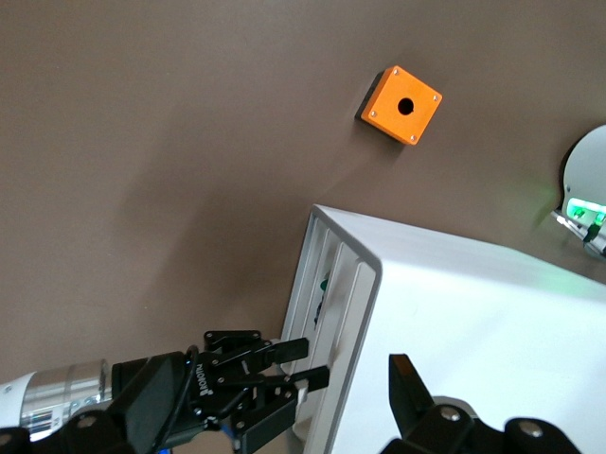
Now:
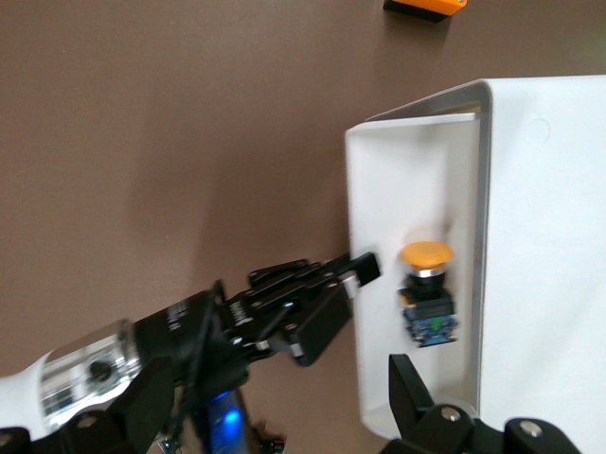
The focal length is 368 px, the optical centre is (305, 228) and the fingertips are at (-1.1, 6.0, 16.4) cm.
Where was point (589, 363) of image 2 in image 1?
out of view
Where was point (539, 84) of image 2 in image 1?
[419, 271]
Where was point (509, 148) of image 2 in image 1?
[386, 309]
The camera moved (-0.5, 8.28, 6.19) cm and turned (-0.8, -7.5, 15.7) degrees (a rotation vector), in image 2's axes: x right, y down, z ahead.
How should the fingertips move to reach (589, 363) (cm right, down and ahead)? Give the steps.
Same point in image 1: out of view, so can't triangulate
Estimated depth ≈ 25.5 cm
Right of the camera ≈ 20.0 cm
Down from the camera ≈ 9.5 cm
Offset = (right, down, depth) - fingertips = (20.0, 9.5, 25.5) - (-1.1, 6.0, 16.4) = (21.1, 3.5, 9.1) cm
If I closed now, would that point be between the fingertips? no
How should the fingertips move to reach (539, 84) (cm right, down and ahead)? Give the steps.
Same point in image 1: (419, 271)
Lens distortion: small
With the camera's turn undone = (419, 271) rotated by (0.8, 7.5, -15.7) degrees = (481, 227)
Shift in y = 227 - 84 = 143 px
Pixels from centre = 227 - 228 = -1 px
Depth = (focal length * move down - pixels from centre * move ahead) / shift = (368 * 8.28 - (-1) * 6.19) / 143 = (3047.04 - (-6.19)) / 143 = 3053.23 / 143 = 21.4 cm
Right of the camera ≈ 13.8 cm
Down from the camera ≈ -8.5 cm
Offset = (right, down, depth) - fingertips = (13.8, -8.5, 21.4) - (-1.1, 6.0, 16.4) = (14.9, -14.5, 5.0) cm
If I closed now, would that point be between the fingertips? no
